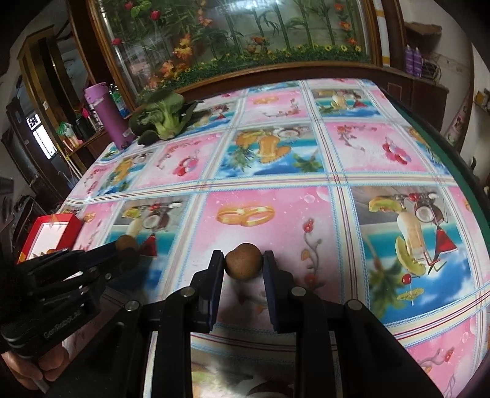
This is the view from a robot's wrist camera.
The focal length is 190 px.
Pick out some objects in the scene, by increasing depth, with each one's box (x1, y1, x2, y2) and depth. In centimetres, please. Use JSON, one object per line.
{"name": "green leafy vegetable", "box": [130, 89, 197, 145], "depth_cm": 31.2}
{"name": "purple tumbler", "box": [84, 82, 136, 150], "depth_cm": 33.1}

